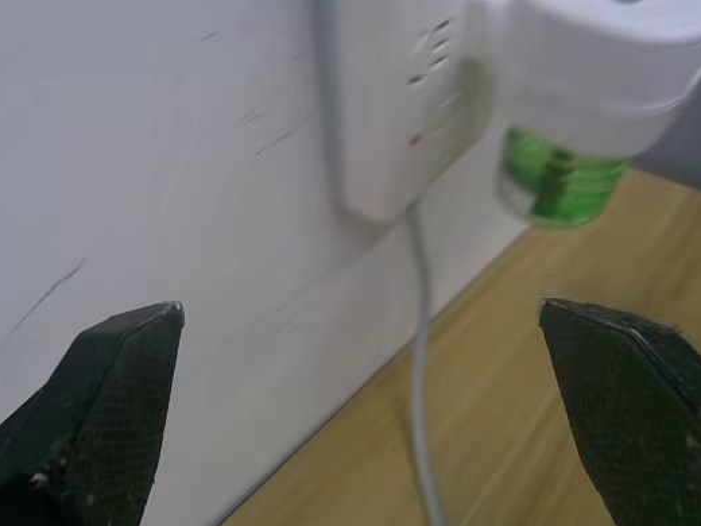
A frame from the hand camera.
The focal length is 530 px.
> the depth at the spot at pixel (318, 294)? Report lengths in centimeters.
Around 28.8 centimeters
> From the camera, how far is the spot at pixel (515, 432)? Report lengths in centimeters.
Around 36.4 centimeters
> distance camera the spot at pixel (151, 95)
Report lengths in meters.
Around 0.153 meters
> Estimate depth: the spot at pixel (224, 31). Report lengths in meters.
Around 0.160 meters
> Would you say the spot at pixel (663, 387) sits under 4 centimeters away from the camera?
No
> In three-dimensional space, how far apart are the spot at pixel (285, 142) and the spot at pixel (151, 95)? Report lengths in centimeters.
Around 5.9 centimeters
